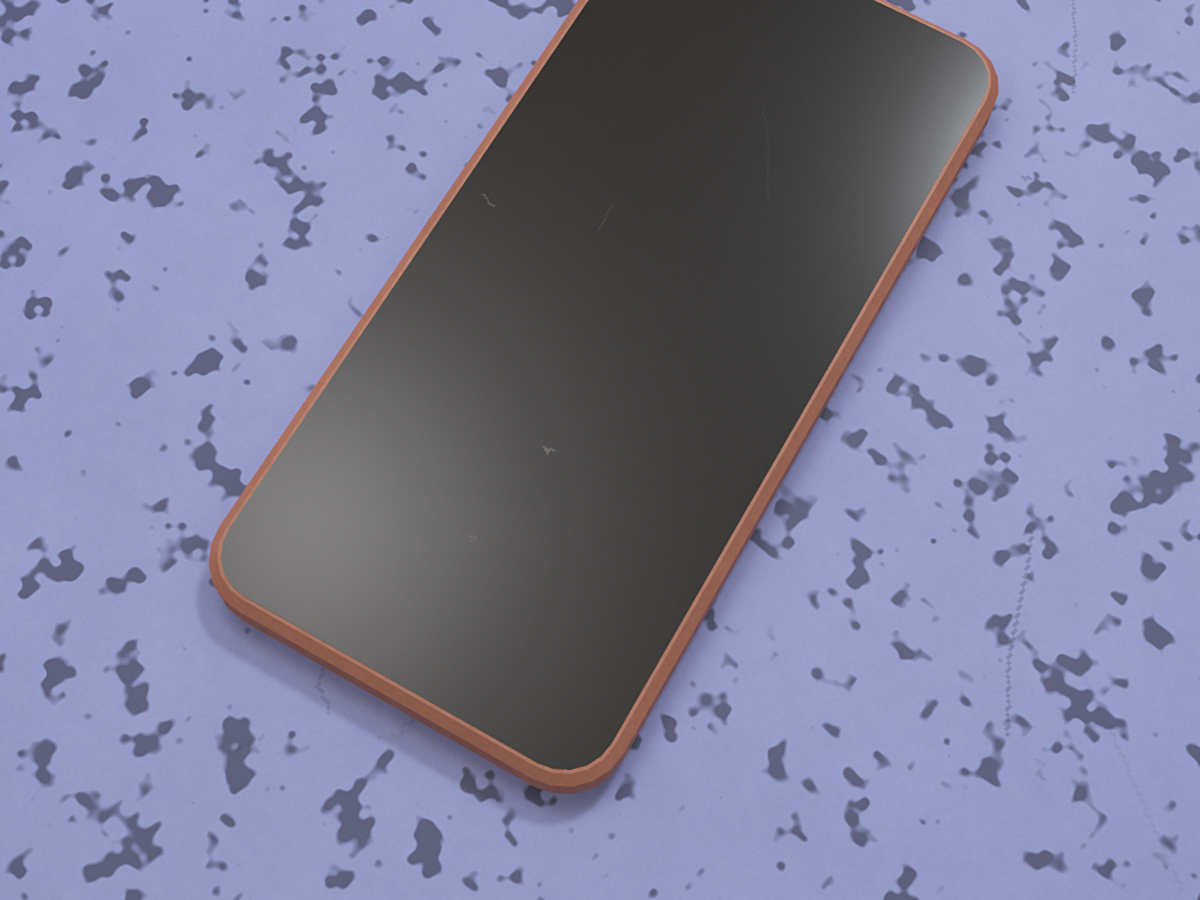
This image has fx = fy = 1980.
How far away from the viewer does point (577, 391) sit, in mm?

Estimated at 300 mm.

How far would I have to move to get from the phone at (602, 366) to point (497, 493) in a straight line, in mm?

26 mm or so.

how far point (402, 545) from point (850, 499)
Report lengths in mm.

I get 69 mm.

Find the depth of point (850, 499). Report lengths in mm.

Around 303 mm.

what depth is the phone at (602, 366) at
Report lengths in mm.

It's 301 mm away.

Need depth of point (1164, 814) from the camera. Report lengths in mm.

The depth is 286 mm.

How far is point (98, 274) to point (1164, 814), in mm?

Close to 182 mm.

